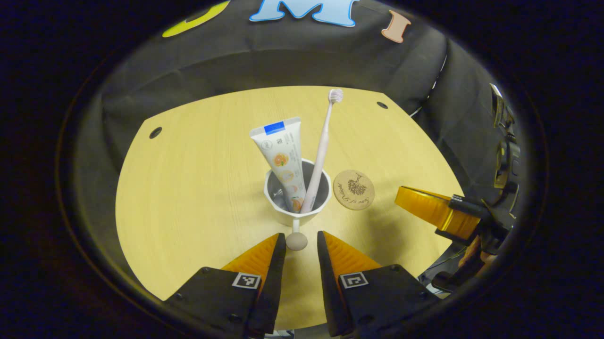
### Which is nearest the camera out of the surface at (289, 283) and the surface at (385, 204)?
surface at (289, 283)

### Of the two, the table near (188, 188) and the surface at (384, 162), which one is farther back?
surface at (384, 162)

### What distance is the coaster near (354, 189) from the camera at? I need it in cm. Just the number.
26.4

### What distance separates the surface at (209, 221) from the camera? I need it in cm. Just the number.
19.8

### Seen from the camera, which is farther off, the surface at (395, 127) or the surface at (344, 180)?
surface at (395, 127)

### Distance of the table near (188, 188) relative to the coaster near (354, 189)? I need it in cm. Just the number.
32.0

### the depth at the surface at (325, 64)? I need it in cm. Just the number.
46.2

